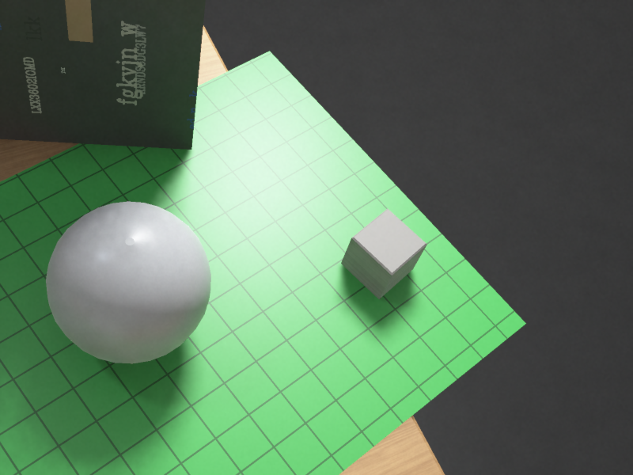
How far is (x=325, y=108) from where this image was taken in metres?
1.606

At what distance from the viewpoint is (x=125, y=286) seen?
12.65 inches

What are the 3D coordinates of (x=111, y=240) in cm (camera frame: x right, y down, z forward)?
(-7.8, 0.1, 32.6)

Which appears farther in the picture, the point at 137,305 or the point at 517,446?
the point at 517,446

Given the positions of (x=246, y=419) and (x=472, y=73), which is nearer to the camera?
(x=246, y=419)

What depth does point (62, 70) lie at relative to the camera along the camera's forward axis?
0.378 m

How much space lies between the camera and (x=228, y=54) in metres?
1.631

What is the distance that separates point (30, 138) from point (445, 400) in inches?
40.67

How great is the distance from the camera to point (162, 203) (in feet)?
1.364

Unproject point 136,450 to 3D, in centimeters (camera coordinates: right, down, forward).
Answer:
(-7.4, 8.8, 35.3)

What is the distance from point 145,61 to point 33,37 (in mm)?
47

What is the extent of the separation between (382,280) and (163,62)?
14.0cm

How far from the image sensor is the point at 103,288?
1.054ft

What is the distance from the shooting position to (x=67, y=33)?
359mm

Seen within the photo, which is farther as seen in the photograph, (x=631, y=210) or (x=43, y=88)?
(x=631, y=210)

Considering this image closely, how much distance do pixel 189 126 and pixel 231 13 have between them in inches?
52.40

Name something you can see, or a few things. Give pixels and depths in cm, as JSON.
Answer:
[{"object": "ball", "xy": [128, 283], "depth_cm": 32.2}]

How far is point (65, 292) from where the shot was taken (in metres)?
0.327
